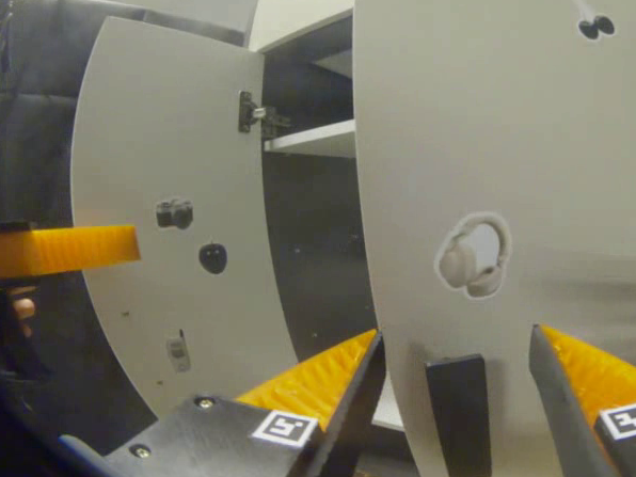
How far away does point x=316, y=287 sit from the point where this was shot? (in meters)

0.560 meters

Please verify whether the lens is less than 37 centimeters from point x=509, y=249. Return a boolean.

true

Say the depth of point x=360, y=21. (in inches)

6.2 inches

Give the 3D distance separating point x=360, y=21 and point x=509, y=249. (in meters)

0.171 meters

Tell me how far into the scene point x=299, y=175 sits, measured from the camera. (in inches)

21.2 inches

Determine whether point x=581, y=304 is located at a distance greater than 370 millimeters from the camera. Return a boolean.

false

